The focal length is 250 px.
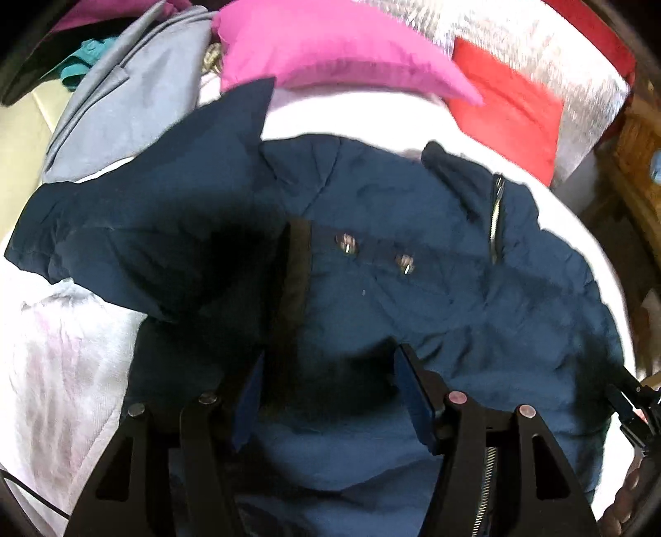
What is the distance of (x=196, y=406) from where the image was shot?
65 millimetres

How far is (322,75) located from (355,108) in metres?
0.089

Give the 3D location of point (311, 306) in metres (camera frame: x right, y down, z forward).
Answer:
(-0.009, 0.011, 0.121)

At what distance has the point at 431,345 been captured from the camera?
0.461ft

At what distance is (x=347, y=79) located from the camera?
24.9 cm

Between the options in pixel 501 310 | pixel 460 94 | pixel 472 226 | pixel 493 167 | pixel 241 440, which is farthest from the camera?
pixel 493 167

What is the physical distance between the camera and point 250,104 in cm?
12.4

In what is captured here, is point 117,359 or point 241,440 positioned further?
point 117,359

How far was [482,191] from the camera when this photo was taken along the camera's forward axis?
0.217 meters

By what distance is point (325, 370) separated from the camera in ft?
0.381

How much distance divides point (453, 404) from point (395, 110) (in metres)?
0.382

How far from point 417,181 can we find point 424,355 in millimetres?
172

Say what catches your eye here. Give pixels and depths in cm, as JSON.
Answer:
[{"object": "navy jacket", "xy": [413, 264], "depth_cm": 15.8}]

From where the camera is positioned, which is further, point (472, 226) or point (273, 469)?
point (472, 226)

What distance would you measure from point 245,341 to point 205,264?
4.0 cm

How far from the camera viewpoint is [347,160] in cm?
21.9

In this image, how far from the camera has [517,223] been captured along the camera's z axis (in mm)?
224

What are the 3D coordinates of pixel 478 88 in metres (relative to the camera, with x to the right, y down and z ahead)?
(0.381, -0.501, 0.423)
